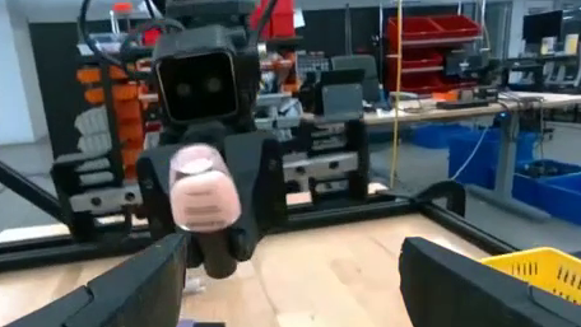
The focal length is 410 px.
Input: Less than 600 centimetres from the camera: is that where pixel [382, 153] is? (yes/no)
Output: Yes
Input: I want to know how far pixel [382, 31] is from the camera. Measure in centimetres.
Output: 510.3 centimetres
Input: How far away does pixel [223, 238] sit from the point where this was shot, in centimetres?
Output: 16.2 centimetres
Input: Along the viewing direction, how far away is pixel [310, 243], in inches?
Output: 23.9 inches
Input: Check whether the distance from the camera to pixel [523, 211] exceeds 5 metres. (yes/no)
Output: No
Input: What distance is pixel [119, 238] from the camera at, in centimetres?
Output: 58.0 centimetres
